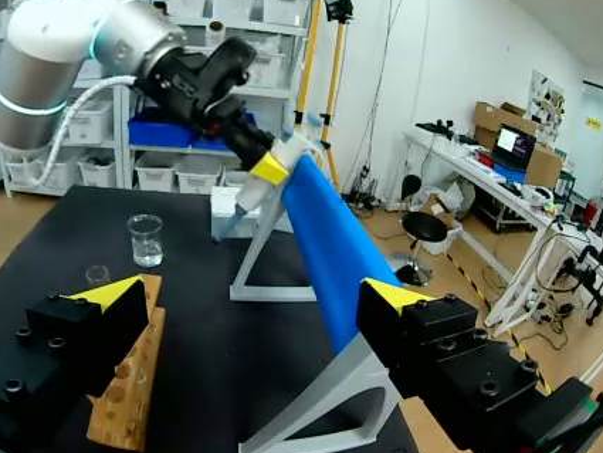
the surface at (278, 304) / the sloped blue stand at (324, 220) distance	28.3 centimeters
more remote of the sloped blue stand at (324, 220) and the surface at (114, 269)	the surface at (114, 269)
range to the surface at (332, 372)	18.4 centimeters
